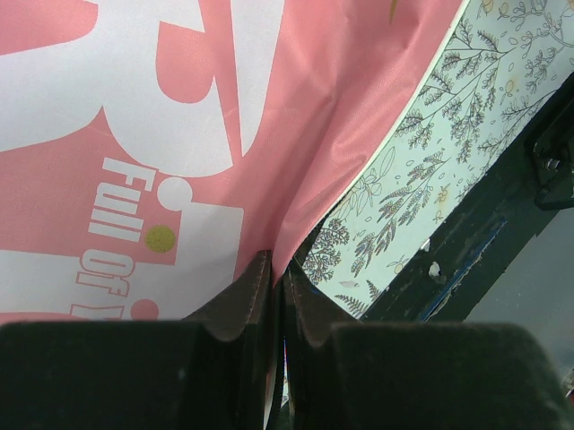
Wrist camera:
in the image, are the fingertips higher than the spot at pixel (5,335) Yes.
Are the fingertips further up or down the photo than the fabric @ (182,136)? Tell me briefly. In the photo, the fingertips appear further down.
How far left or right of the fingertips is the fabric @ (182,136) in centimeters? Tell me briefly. Looks like 3.5 cm left.
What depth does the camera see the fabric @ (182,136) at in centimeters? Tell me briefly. 13.0 cm from the camera.
